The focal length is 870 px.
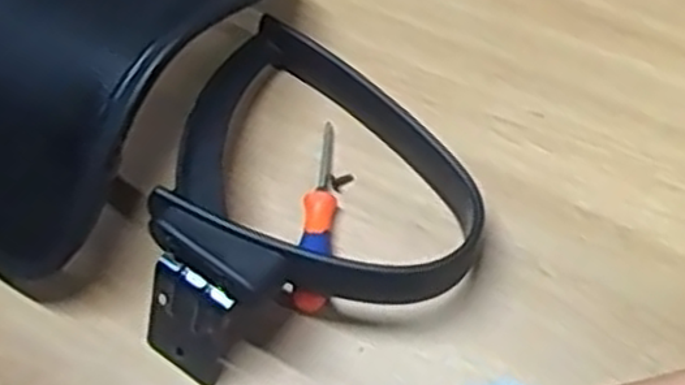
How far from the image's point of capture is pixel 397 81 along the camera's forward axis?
86.2 cm

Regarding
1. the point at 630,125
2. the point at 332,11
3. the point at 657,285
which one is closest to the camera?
the point at 657,285

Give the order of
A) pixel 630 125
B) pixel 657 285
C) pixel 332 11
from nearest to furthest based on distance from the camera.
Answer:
1. pixel 657 285
2. pixel 630 125
3. pixel 332 11

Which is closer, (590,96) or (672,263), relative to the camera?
(672,263)

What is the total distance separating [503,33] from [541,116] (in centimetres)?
10.9

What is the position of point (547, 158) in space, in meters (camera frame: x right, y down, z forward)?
(0.191, -0.032, 0.796)

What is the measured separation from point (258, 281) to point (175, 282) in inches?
2.88

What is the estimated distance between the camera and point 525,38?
867 millimetres

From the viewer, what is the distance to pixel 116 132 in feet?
2.389

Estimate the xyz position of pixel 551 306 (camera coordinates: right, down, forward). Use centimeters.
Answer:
(18.1, 9.8, 73.6)

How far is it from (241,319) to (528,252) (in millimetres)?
253

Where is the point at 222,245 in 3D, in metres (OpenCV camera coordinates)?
(-0.093, 0.042, 0.698)

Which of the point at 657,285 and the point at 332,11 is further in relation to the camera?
the point at 332,11

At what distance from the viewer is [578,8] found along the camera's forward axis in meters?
0.877

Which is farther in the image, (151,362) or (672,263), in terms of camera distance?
(151,362)

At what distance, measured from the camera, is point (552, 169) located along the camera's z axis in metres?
0.789

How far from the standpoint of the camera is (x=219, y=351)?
762 millimetres

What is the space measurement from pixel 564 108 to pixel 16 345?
54.8 cm

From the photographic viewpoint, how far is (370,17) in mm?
900

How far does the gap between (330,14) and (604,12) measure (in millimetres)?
279

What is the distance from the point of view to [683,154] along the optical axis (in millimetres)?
782

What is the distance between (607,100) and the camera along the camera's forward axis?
2.679 feet

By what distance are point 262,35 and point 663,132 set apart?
0.390 m
